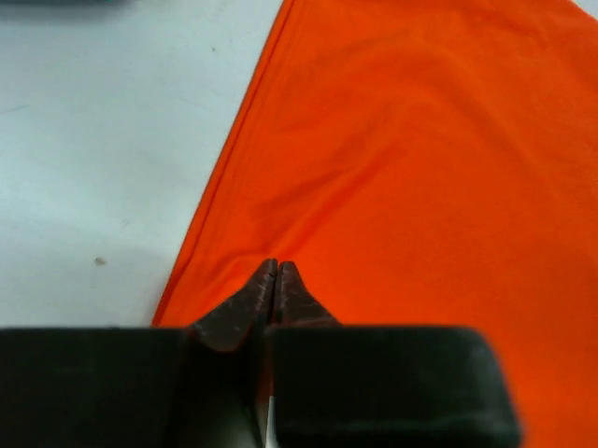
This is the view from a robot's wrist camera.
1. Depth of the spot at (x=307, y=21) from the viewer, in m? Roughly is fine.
approximately 0.28 m
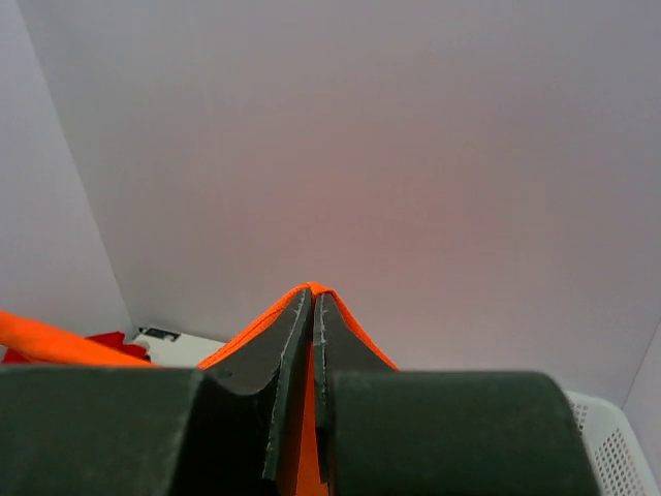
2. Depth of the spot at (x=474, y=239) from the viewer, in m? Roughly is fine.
approximately 0.71 m
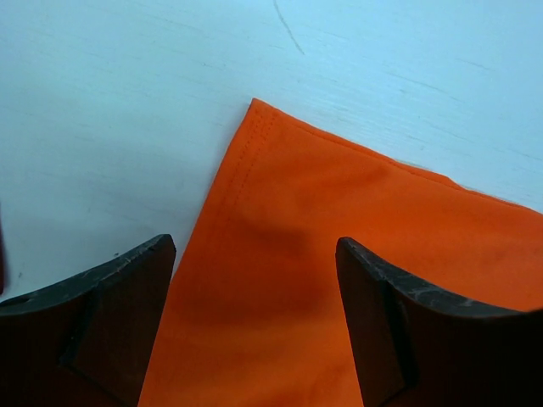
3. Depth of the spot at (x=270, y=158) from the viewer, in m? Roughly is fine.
approximately 0.18 m
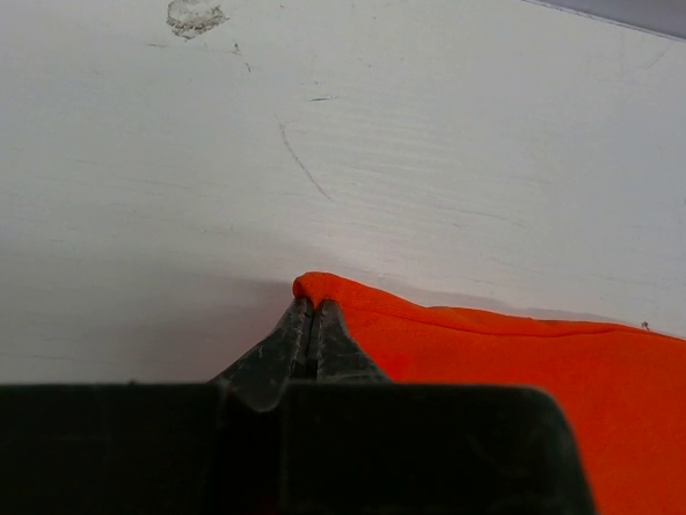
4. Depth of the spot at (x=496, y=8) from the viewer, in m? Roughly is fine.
approximately 0.24 m
